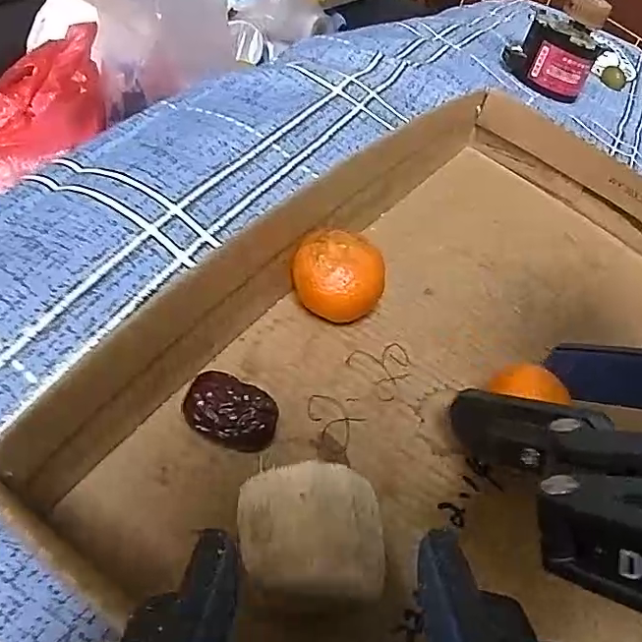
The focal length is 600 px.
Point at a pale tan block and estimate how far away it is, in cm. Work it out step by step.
Location: (313, 535)
Edges: (304, 461), (318, 613)
Size in the image = √((318 − 304)² + (613 − 461)²) = 153 px
Actual size ≈ 3.5 cm
Distance = focal length × actual size ÷ size in the image = 600 × 3.5 ÷ 153 = 13.7 cm
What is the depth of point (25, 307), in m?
0.17
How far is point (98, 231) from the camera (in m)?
0.20
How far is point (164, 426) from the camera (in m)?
0.17
